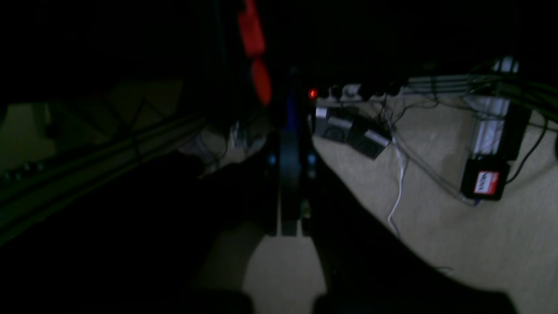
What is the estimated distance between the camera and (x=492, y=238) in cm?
80.4

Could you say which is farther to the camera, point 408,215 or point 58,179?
point 408,215

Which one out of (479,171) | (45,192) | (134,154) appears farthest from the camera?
(479,171)

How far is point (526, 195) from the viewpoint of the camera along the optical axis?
28.52 inches

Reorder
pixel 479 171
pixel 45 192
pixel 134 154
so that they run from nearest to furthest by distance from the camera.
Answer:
pixel 45 192 → pixel 134 154 → pixel 479 171

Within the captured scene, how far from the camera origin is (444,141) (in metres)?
0.74

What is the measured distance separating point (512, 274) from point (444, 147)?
54.4 cm

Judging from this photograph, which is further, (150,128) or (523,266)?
(523,266)

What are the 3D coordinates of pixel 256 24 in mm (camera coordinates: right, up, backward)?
(-12, 71, -133)

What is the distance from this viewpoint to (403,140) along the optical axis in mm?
783

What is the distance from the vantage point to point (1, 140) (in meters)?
0.80

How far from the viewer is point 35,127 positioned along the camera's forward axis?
2.834 ft

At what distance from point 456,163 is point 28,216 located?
38.57 inches

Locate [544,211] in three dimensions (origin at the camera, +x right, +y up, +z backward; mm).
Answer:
(819, -168, -721)

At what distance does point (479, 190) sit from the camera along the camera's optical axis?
26.98 inches

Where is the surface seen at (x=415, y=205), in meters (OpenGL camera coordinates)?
(0.483, -0.170, -0.851)

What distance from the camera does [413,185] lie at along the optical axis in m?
0.83

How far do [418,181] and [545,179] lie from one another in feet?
1.11

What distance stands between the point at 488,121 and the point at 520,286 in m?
0.66

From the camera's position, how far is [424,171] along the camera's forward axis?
79.9cm

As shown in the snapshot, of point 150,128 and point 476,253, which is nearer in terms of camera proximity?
point 150,128

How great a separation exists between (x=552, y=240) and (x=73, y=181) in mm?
1266

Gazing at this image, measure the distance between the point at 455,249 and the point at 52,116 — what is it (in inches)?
60.29
